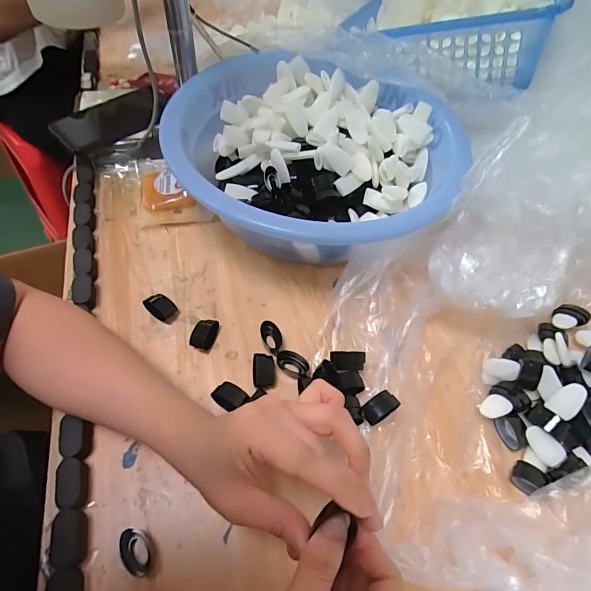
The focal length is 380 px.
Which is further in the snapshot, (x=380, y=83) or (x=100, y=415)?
(x=380, y=83)

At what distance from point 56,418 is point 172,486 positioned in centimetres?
12.3

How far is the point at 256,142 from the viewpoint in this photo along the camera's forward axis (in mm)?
502

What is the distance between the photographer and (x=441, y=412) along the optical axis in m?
0.37

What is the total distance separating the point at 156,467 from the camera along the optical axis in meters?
0.32

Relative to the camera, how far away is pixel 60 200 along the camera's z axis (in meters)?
0.98

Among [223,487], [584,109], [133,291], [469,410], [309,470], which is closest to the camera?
[309,470]

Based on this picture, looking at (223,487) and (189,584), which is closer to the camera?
(223,487)

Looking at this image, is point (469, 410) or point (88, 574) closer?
point (88, 574)

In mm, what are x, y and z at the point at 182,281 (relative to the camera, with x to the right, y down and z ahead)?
(-129, -16, 431)

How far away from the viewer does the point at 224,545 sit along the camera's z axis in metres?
0.29

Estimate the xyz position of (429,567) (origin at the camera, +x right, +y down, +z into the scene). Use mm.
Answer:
(96, 194, 269)

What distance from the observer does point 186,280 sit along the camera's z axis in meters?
0.43

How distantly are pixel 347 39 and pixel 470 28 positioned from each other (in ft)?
0.51

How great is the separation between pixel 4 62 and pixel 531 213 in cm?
90.6

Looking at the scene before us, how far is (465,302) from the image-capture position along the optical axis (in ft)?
1.20

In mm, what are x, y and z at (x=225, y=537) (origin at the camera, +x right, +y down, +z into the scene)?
(-55, 190, 296)

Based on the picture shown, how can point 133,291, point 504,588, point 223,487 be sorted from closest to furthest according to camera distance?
point 223,487, point 504,588, point 133,291

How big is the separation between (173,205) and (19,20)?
0.46 metres

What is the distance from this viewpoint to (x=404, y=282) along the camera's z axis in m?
0.41

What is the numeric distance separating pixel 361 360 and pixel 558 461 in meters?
0.19

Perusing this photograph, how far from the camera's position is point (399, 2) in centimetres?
69.9

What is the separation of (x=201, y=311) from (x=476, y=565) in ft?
1.06
